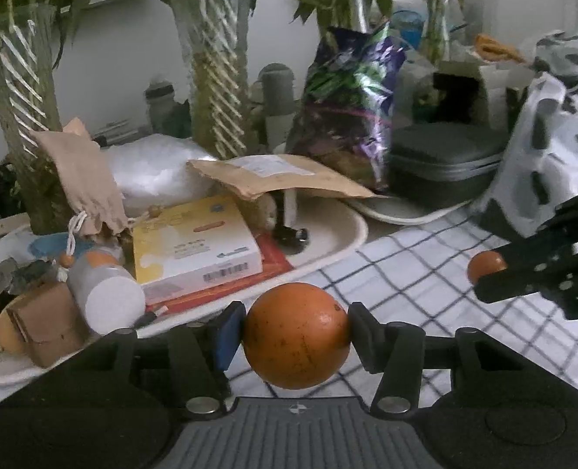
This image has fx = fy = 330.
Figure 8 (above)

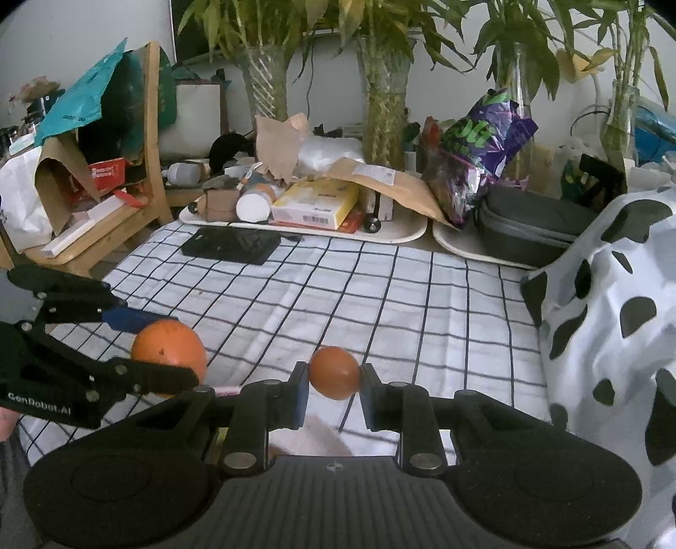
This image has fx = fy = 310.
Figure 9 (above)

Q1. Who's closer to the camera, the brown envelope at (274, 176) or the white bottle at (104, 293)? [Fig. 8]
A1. The white bottle is in front.

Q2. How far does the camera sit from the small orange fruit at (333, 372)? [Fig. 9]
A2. It's roughly 13.9cm from the lens.

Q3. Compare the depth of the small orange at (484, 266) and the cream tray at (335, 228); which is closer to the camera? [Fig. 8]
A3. The small orange, by the look of it.

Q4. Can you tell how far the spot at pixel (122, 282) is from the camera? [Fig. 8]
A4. It's about 21.8cm away.

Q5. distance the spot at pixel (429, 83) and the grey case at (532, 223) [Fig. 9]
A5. Approximately 73.5cm.

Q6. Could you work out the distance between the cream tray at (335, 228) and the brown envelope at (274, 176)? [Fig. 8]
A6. I'd say 10.4cm.

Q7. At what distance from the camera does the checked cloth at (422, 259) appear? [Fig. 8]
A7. 30.1cm from the camera.

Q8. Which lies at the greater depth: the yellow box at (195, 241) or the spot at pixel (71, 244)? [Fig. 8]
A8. My answer is the yellow box at (195, 241).

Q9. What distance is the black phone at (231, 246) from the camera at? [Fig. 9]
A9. Estimated at 42.5cm.

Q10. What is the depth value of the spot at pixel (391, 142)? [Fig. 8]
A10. Depth: 36.8cm.

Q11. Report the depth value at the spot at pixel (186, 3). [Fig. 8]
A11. 26.6cm from the camera.

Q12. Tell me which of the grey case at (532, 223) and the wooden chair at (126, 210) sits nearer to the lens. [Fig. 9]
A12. The grey case is closer.

